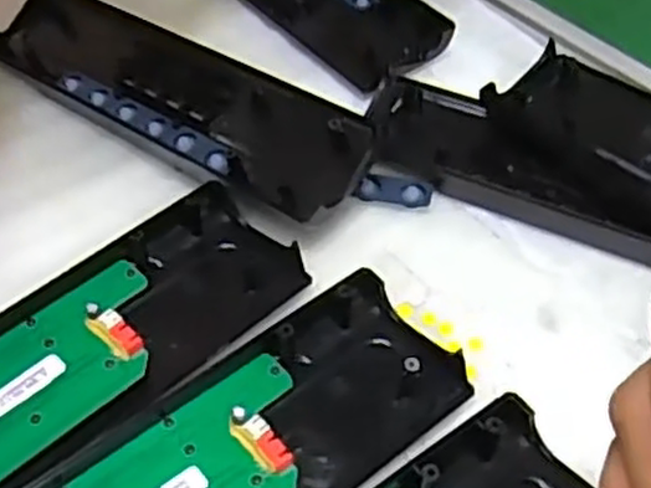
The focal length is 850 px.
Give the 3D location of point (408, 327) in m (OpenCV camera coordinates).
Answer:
(0.035, 0.035, 0.361)

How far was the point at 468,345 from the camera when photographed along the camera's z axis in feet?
1.174

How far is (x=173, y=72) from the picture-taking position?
1.476 feet

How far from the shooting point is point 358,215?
404 millimetres

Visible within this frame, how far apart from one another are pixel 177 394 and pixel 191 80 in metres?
0.184

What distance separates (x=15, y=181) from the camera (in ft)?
1.397

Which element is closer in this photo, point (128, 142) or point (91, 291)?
point (91, 291)

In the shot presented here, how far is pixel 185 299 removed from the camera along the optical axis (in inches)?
14.81

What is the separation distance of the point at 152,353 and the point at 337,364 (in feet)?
0.246

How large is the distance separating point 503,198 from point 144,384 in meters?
0.190

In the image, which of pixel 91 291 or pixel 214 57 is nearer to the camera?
pixel 91 291

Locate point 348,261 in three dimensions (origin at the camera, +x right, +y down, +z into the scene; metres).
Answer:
(0.010, 0.008, 0.386)

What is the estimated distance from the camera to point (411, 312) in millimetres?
369

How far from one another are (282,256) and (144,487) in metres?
0.122

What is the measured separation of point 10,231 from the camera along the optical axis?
41.2cm

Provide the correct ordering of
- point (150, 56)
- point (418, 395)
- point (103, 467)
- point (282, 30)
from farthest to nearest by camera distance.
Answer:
point (282, 30)
point (150, 56)
point (418, 395)
point (103, 467)

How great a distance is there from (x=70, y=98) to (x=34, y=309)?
143mm

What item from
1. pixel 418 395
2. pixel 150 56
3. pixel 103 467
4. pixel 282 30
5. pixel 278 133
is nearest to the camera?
pixel 103 467

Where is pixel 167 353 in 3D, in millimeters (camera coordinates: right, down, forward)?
(-65, 44, 349)

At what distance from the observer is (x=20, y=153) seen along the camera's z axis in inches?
17.14

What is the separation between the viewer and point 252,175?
0.403 metres

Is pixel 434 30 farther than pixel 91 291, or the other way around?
pixel 434 30

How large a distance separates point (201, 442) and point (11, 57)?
0.874 feet
